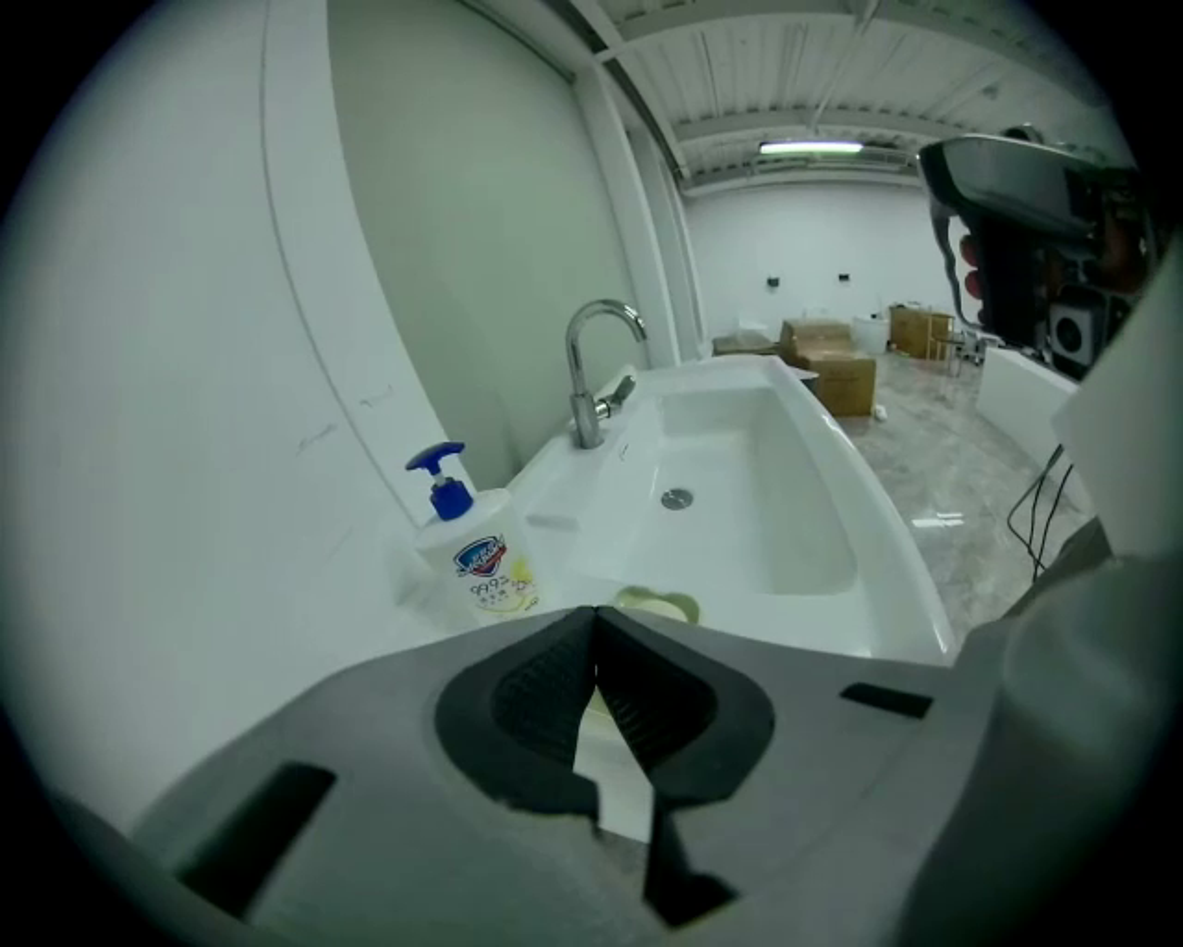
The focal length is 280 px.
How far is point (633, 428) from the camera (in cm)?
61.2
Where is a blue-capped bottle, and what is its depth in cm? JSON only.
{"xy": [474, 537], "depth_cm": 20.3}
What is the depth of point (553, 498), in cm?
41.8
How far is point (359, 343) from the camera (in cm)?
22.5
